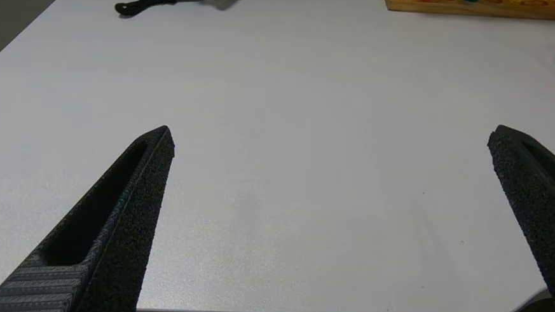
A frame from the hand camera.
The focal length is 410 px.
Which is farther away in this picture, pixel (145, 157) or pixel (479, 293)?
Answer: pixel (479, 293)
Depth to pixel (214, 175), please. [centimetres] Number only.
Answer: 29.2
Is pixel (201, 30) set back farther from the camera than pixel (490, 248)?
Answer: Yes
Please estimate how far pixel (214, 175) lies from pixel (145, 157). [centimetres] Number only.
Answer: 18.5
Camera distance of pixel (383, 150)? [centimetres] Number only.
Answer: 30.8
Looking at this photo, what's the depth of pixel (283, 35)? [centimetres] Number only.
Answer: 42.5
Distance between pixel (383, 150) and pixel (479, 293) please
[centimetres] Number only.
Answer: 12.0
